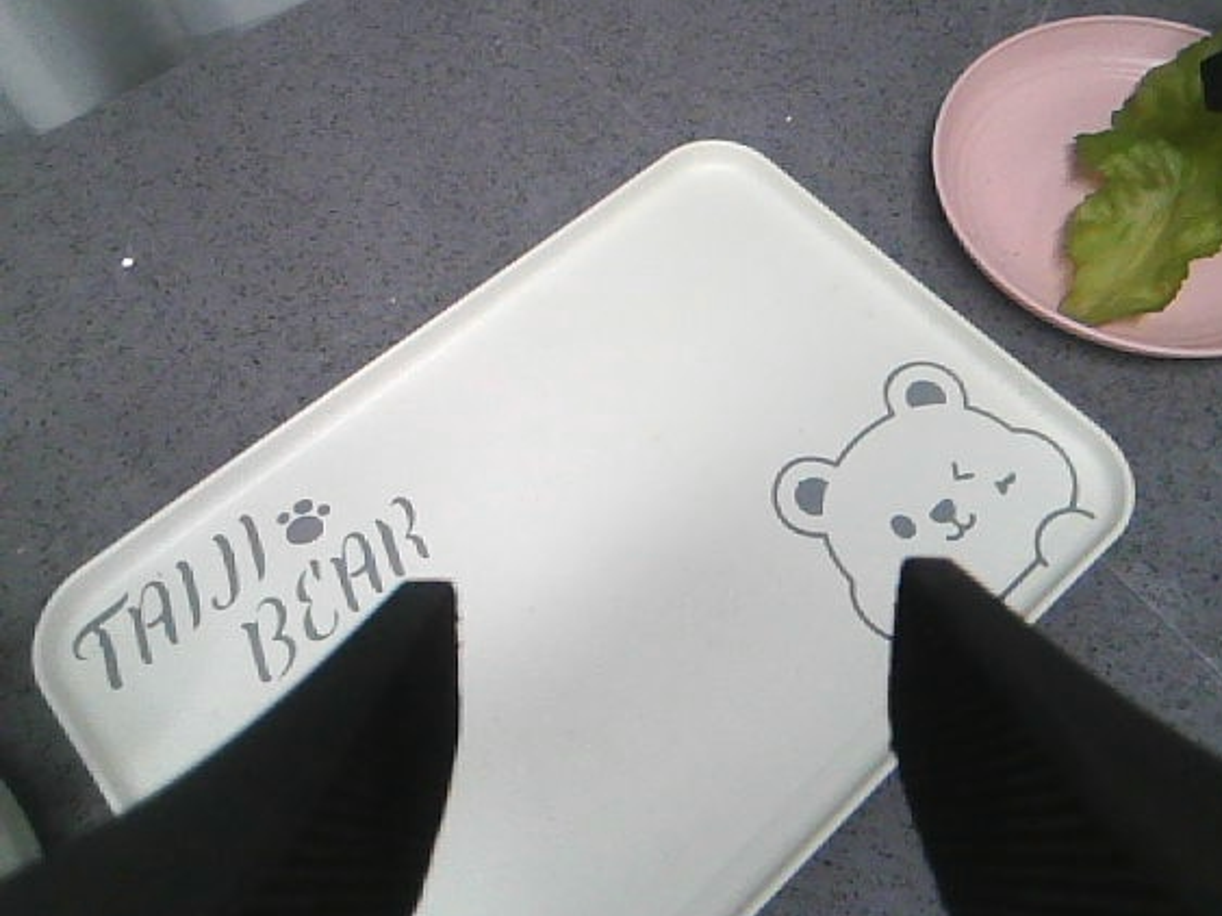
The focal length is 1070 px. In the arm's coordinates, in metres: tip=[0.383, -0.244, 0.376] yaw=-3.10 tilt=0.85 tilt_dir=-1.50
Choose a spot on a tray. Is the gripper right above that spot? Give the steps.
Tray: at (673, 448)
Where the gripper would land: (669, 834)
Gap right in the image ≈ 0.002 m
Gap up in the image ≈ 0.147 m
Image right, in the arm's axes = (cos(yaw), sin(yaw)) = (cos(-3.10), sin(-3.10)) = (-0.999, -0.042)
Image up, in the arm's axes = (-sin(yaw), cos(yaw)) = (0.042, -0.999)
Move = gap right · image right + gap up · image up = 0.002 · (-0.999, -0.042) + 0.147 · (0.042, -0.999) = (0.004, -0.147) m
Goal = tip + move = (0.383, -0.244) + (0.004, -0.147) = (0.387, -0.391) m
Length of the move = √(0.004² + (-0.147)²) = 0.147 m
Lined up (within 0.02 m)? 0.147 ≥ 0.02, so no
